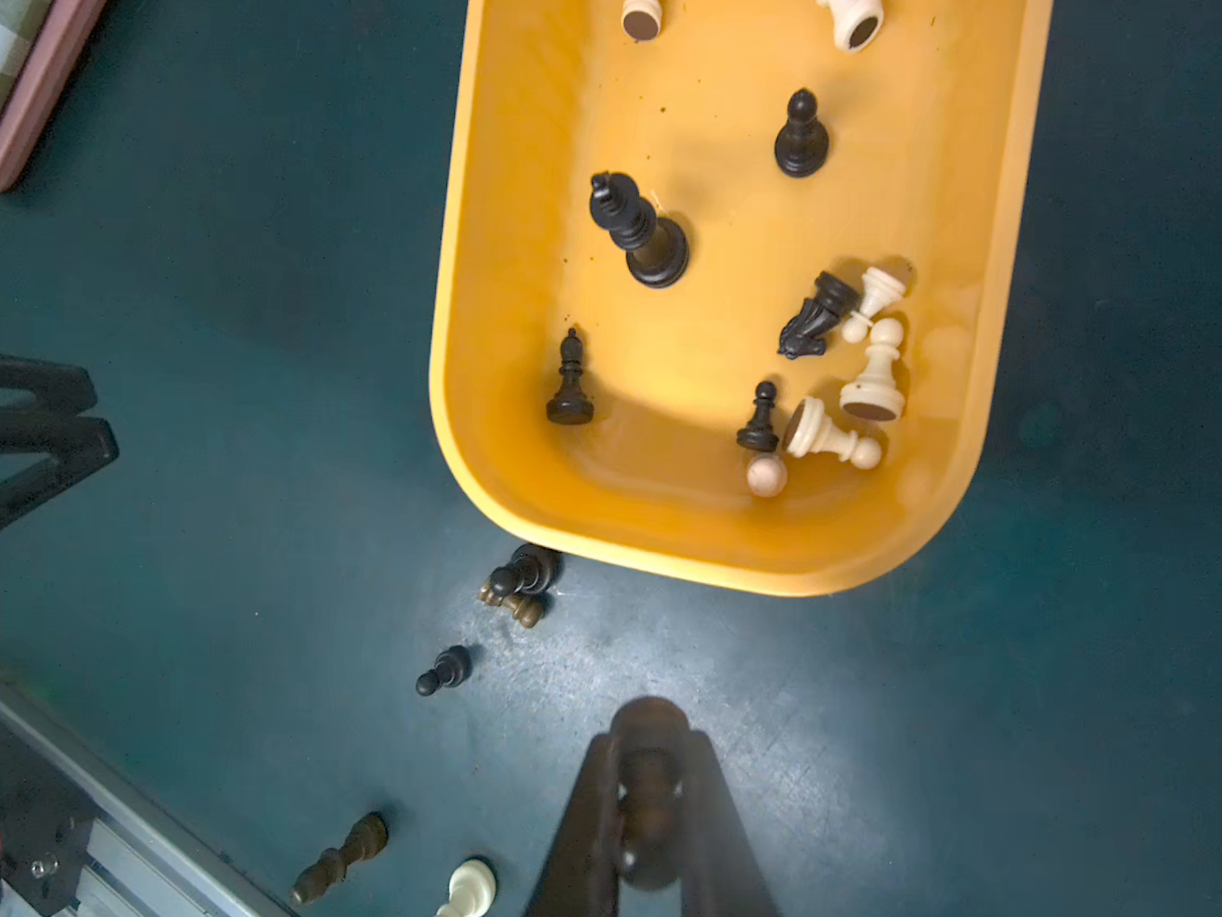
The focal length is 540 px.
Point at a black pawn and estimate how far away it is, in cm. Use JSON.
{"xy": [802, 142], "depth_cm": 19.5}
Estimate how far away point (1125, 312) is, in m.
0.185
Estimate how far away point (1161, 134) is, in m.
0.182
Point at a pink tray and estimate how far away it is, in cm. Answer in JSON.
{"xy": [51, 64], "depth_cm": 32.8}
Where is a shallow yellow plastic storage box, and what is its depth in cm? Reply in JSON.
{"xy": [582, 101], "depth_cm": 22.7}
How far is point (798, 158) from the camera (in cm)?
20.2
